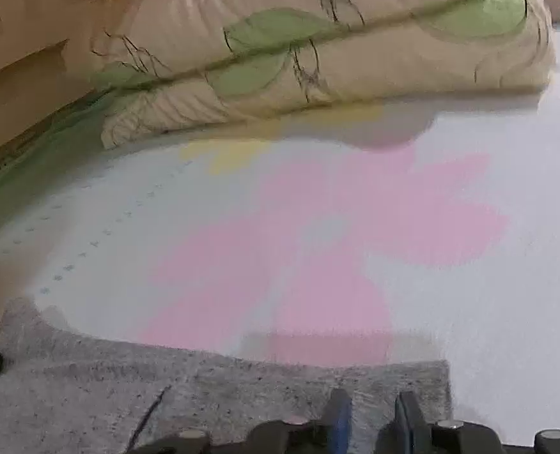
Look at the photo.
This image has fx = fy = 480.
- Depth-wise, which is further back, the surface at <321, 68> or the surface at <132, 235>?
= surface at <321, 68>
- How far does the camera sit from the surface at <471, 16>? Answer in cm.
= 47.5
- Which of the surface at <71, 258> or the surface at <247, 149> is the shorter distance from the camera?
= surface at <71, 258>
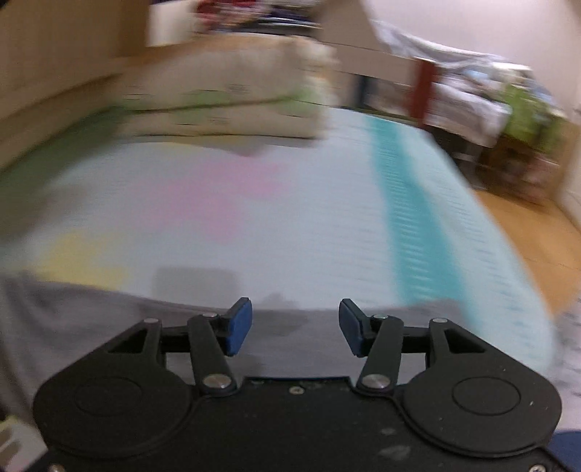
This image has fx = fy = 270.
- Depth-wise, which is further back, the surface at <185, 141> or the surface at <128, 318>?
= surface at <185, 141>
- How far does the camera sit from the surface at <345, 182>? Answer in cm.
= 53.7
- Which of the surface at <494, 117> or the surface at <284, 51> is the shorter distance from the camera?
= surface at <284, 51>
